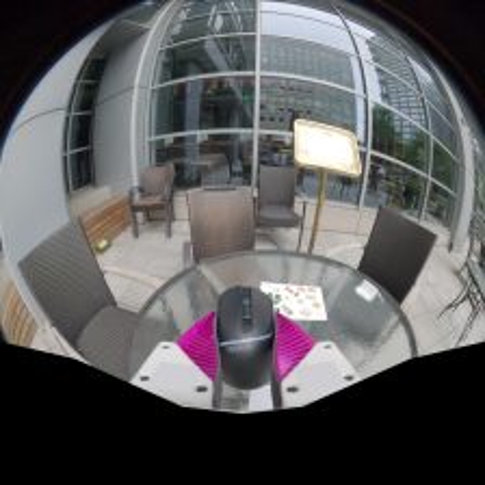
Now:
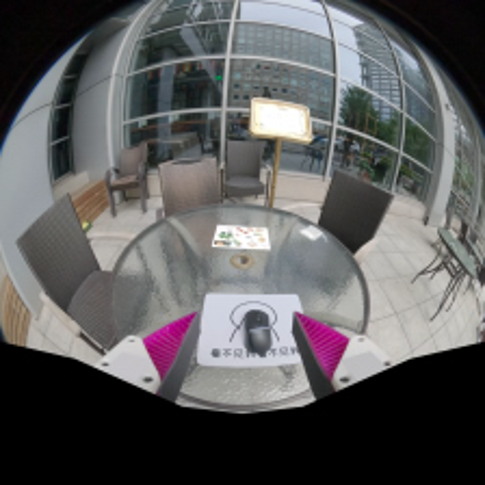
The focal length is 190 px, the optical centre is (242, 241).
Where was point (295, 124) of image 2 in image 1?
[342, 153]
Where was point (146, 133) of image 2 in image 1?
[172, 151]
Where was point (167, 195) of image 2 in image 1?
[196, 227]
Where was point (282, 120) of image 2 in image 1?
[328, 147]
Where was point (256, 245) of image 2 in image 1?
[311, 314]
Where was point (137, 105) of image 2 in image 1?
[163, 121]
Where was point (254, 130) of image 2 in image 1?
[299, 159]
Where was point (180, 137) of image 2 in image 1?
[209, 158]
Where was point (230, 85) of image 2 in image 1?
[261, 105]
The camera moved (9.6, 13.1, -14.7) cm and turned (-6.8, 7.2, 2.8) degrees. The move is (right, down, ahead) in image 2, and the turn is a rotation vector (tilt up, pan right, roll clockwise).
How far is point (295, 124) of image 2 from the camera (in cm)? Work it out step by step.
Same point in image 1: (342, 153)
Lens distortion: too large to triangulate
Estimated depth: about 108.1 cm
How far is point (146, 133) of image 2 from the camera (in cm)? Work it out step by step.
Same point in image 1: (172, 151)
Lens distortion: too large to triangulate
Estimated depth: about 254.8 cm
